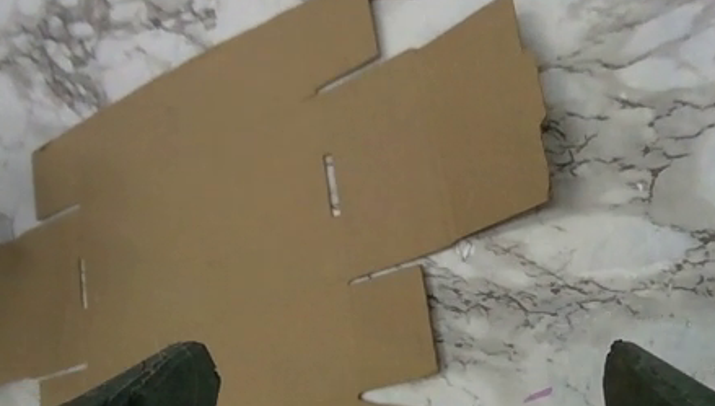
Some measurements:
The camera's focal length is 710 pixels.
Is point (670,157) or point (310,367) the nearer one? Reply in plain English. Point (670,157), it seems.
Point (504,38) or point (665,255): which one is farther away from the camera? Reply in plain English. Point (504,38) is the farther one.
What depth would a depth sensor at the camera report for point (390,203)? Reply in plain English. That's 304 millimeters.
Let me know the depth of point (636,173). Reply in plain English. That's 248 millimeters.
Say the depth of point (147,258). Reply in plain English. Around 386 millimeters.
